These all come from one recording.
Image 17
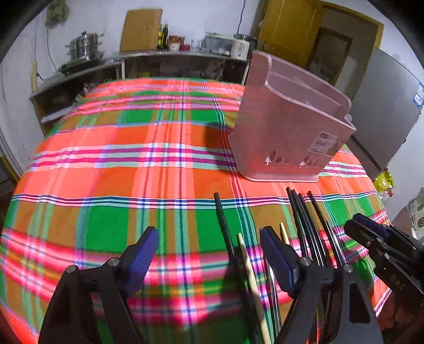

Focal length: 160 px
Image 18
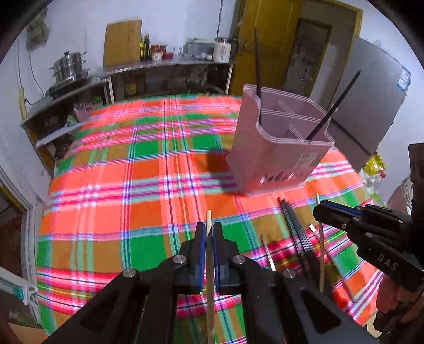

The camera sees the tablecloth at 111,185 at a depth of 8.8 in.
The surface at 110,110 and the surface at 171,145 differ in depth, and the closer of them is the surface at 171,145.
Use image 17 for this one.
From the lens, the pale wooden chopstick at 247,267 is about 5.1 in away.
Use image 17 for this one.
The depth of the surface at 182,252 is 5.1 in.
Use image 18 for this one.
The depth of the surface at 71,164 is 9.4 in.
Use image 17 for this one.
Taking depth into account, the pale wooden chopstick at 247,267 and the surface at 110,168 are 7.0 in apart.
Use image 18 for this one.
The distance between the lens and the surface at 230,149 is 12.1 in.
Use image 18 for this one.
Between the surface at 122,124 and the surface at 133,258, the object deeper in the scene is the surface at 122,124.
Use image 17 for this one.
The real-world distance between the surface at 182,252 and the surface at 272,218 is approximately 3.9 in.
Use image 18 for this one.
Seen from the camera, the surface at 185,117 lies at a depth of 14.3 in.
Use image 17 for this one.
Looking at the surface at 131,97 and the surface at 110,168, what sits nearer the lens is the surface at 110,168.
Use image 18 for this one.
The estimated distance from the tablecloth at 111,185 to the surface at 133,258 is 4.8 in.
